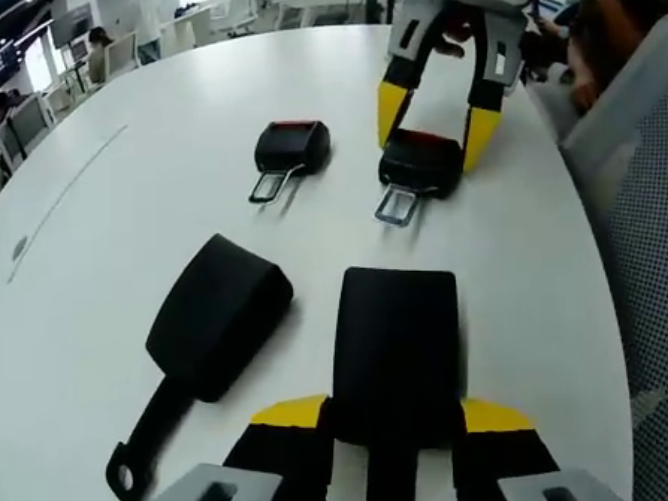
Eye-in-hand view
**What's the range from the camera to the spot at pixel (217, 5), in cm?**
239.0 centimetres.

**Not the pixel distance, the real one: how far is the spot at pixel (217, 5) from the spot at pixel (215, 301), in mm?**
3586 millimetres.

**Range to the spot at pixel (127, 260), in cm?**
20.7 centimetres.

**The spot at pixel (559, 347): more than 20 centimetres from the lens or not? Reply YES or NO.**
NO.

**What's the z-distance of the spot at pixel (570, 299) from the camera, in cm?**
14.3 centimetres.

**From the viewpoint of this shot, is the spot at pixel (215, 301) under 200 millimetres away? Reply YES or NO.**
YES.

